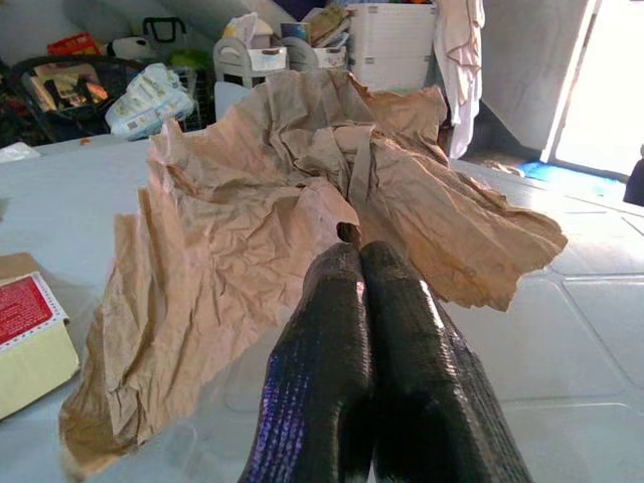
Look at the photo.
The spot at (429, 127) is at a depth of 16.9 centimetres.
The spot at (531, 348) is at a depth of 24.2 centimetres.
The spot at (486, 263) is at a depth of 11.9 centimetres.
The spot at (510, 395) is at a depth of 21.1 centimetres.
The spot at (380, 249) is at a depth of 8.7 centimetres.
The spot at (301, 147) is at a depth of 15.9 centimetres.
